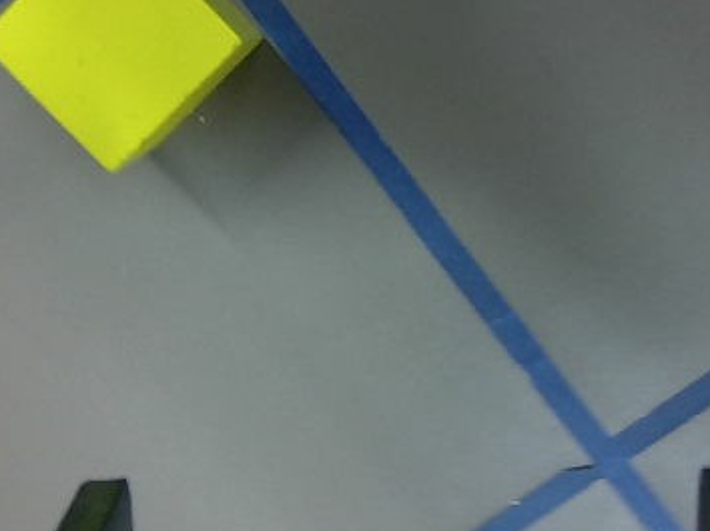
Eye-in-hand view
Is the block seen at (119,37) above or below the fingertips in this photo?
In the photo, the block seen at (119,37) is above the fingertips.
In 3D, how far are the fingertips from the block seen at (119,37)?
The block seen at (119,37) is 130 mm away.
